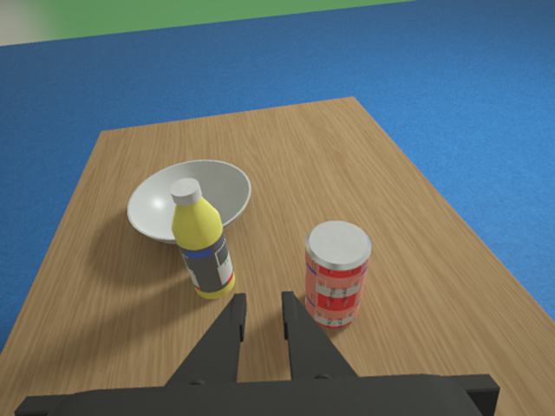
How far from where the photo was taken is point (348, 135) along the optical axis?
70.8cm

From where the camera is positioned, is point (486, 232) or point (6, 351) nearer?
point (6, 351)

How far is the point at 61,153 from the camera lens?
1.93m

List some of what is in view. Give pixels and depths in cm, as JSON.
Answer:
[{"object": "bowl", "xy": [214, 187], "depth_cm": 57.2}, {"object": "bottle", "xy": [201, 240], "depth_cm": 34.9}, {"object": "can", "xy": [335, 272], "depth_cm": 30.6}]

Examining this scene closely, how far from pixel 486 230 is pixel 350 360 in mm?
1207

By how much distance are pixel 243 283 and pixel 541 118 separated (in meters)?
2.28

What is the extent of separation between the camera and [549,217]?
1328 millimetres

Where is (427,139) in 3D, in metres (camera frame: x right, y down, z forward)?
(0.850, -0.390, 1.819)

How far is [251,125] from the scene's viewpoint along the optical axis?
0.77m

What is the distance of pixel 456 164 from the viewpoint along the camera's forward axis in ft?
5.35

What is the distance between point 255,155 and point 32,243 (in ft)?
4.15

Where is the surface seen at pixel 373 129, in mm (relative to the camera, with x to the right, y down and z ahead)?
(215, -176, 721)

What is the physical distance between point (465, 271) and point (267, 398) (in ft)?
1.43

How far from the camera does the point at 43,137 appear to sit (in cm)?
210.0

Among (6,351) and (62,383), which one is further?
(6,351)

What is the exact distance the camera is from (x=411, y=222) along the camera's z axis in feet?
1.66

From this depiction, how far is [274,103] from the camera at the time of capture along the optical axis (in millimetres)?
2275

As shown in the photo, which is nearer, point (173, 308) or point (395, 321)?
point (395, 321)
